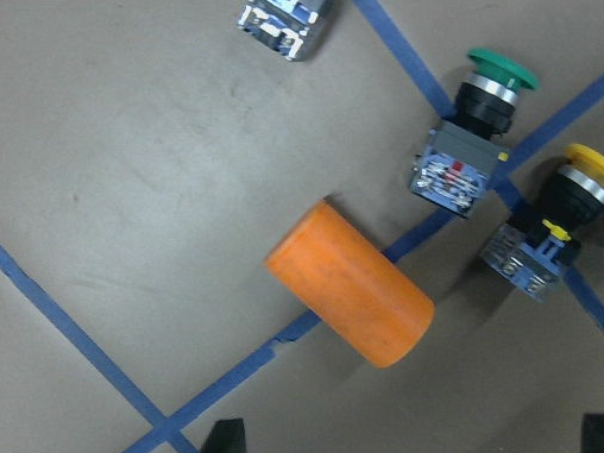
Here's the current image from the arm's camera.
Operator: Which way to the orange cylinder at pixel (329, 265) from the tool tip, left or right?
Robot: Left, judging by the image.
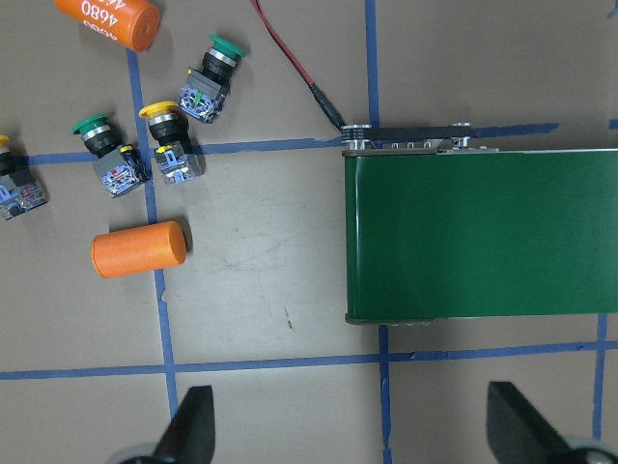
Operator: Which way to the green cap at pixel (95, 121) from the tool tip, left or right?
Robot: Left, judging by the image.
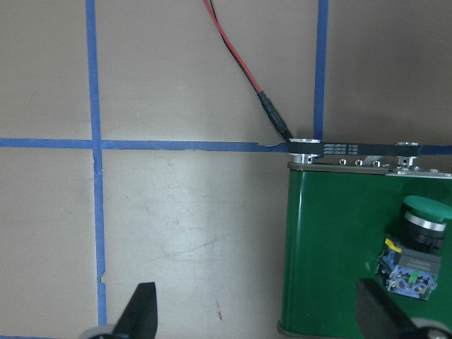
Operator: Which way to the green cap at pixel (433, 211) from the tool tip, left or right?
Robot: Right, judging by the image.
